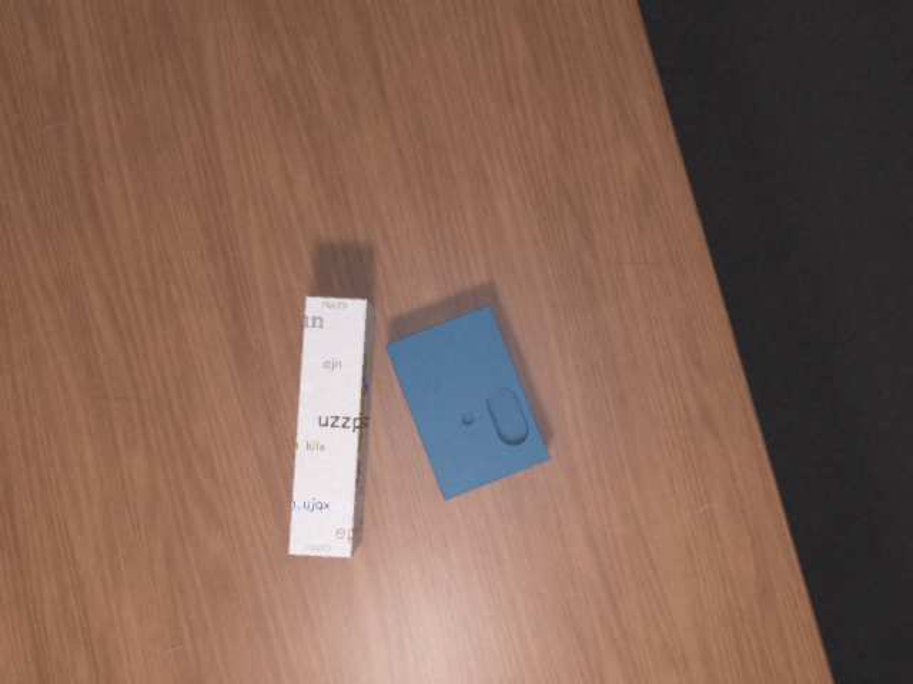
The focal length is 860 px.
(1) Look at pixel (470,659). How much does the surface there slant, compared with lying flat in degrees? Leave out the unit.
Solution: 0
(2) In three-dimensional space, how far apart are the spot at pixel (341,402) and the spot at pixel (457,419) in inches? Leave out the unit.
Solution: 2.8
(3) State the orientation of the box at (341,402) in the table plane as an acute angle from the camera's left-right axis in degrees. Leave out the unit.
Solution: 87
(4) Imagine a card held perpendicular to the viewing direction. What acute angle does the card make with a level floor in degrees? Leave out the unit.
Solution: 5
